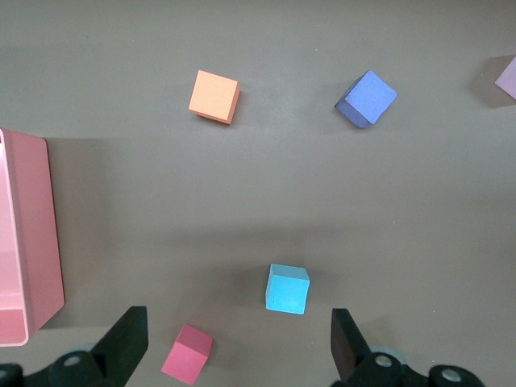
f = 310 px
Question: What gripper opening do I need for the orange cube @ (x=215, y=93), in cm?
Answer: Somewhere near 6.3cm.

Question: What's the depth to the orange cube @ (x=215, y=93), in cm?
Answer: 45.4cm.

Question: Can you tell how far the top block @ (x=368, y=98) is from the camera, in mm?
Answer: The depth is 462mm.

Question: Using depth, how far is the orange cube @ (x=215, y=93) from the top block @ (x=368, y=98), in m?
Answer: roughly 0.225m

